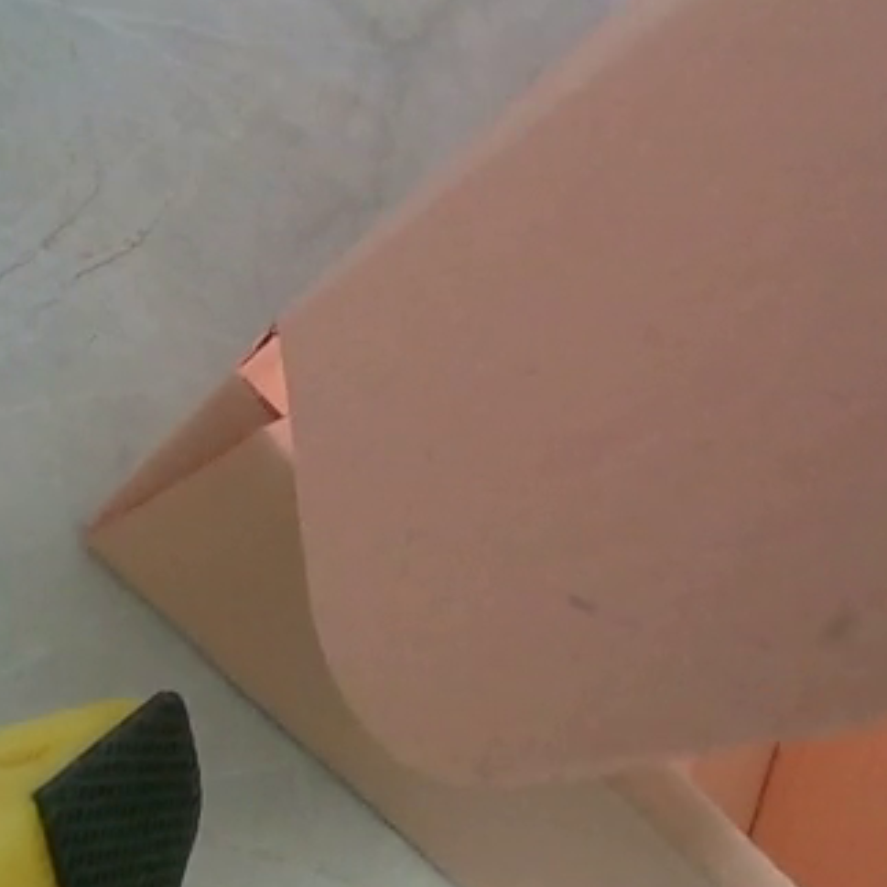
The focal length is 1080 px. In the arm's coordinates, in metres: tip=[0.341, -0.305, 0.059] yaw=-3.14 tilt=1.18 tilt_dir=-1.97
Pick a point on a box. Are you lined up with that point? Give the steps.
Box: at (679, 882)
Going straight down, the gripper lands at: (365, 810)
Error right in the image ≈ 0.018 m
Error up in the image ≈ -0.008 m
Image right, in the arm's axes = (cos(yaw), sin(yaw)) = (cos(-3.14), sin(-3.14)) = (-1.000, -0.002)
Image up, in the arm's axes = (-sin(yaw), cos(yaw)) = (0.002, -1.000)
Move = error right × image right + error up × image up = 0.018 × (-1.000, -0.002) + (-0.008) × (0.002, -1.000) = (-0.018, 0.008) m
New position = tip + move = (0.341, -0.305) + (-0.018, 0.008) = (0.323, -0.297) m
Distance to move = √((-0.018)² + 0.008²) = 0.01970 m
Lined up (within 0.02 m)? 0.01970 < 0.02, so yes
